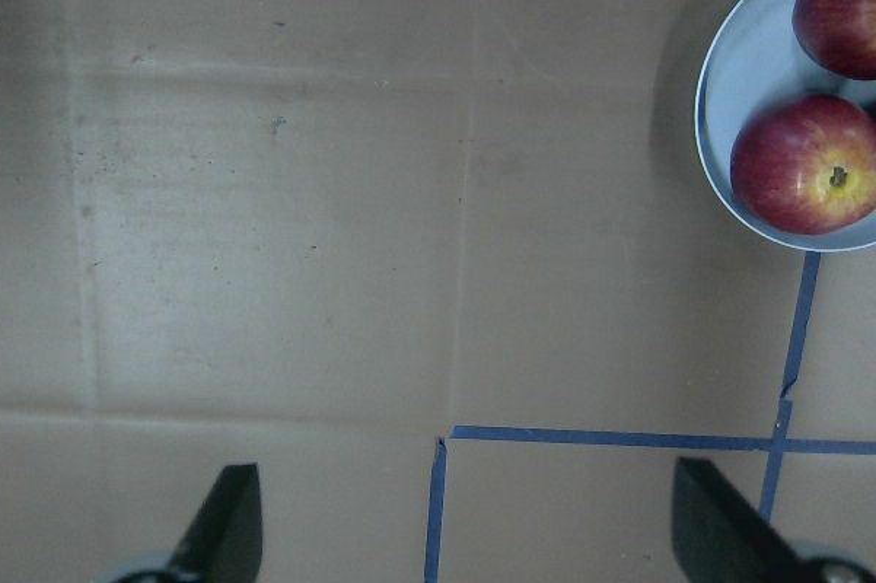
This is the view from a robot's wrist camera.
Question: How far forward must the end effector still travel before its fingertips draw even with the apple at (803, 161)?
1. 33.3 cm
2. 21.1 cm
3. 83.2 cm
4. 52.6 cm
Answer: 2

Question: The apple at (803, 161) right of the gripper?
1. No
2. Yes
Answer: 2

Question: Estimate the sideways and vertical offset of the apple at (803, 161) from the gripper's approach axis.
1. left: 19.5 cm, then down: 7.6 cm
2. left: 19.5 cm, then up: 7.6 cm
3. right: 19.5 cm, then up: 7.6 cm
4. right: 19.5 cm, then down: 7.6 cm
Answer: 3

